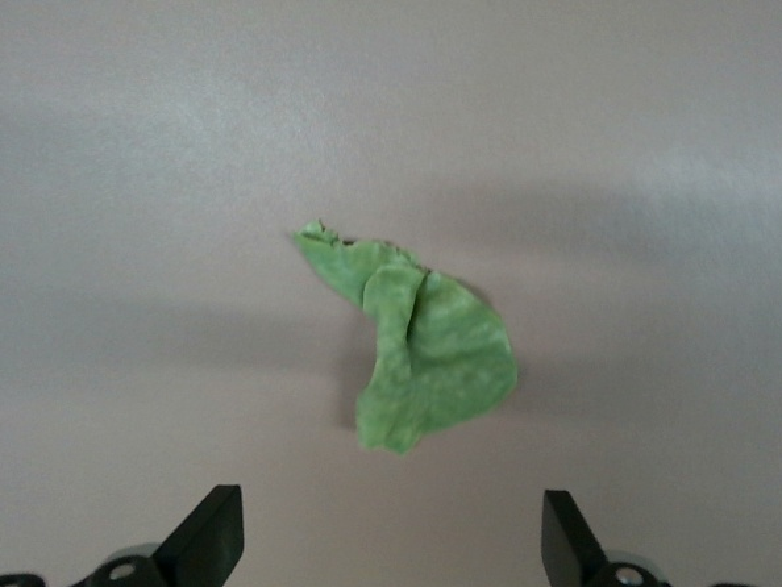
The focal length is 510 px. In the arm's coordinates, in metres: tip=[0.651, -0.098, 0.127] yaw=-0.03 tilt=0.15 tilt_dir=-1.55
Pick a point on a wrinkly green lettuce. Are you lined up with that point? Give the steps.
Wrinkly green lettuce: at (445, 367)
Where the gripper would land: (404, 390)
Offset right in the picture ≈ 0.022 m
Offset up in the picture ≈ 0.010 m
Picture right, in the arm's axes = (cos(yaw), sin(yaw)) = (cos(-0.03), sin(-0.03)) = (1.000, -0.030)
Picture up, in the arm's axes = (-sin(yaw), cos(yaw)) = (0.030, 1.000)
Move = offset right × picture right + offset up × picture up = 0.022 × (1.000, -0.030) + 0.010 × (0.030, 1.000) = (0.022, 0.009) m
New position = tip + move = (0.651, -0.098) + (0.022, 0.009) = (0.673, -0.089) m
Length of the move = √(0.022² + 0.009²) = 0.024 m
Lined up (within 0.02 m)? 0.024 ≥ 0.02, so no
